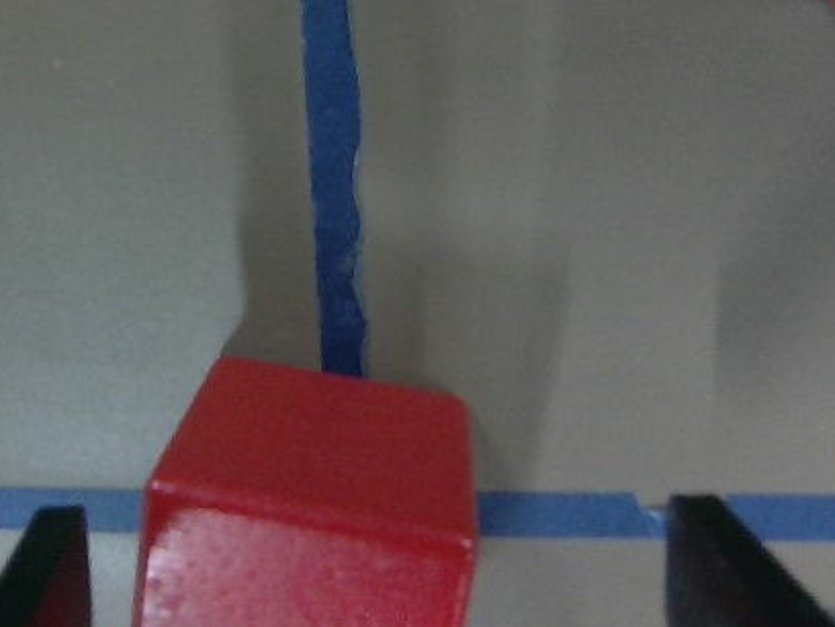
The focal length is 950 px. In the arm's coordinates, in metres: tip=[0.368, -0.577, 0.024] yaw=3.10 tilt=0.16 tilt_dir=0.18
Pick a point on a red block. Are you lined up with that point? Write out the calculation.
Red block: at (312, 527)
Going straight down, the gripper lands at: (370, 521)
Offset right in the image ≈ -0.006 m
Offset up in the image ≈ 0.009 m
Image right, in the arm's axes = (cos(yaw), sin(yaw)) = (cos(3.10), sin(3.10)) = (-0.999, 0.042)
Image up, in the arm's axes = (-sin(yaw), cos(yaw)) = (-0.042, -0.999)
Move = offset right × image right + offset up × image up = -0.006 × (-0.999, 0.042) + 0.009 × (-0.042, -0.999) = (0.006, -0.009) m
New position = tip + move = (0.368, -0.577) + (0.006, -0.009) = (0.374, -0.586) m
Distance to move = √(0.006² + (-0.009)²) = 0.011 m
Lined up (within 0.02 m)? 0.011 < 0.02, so yes
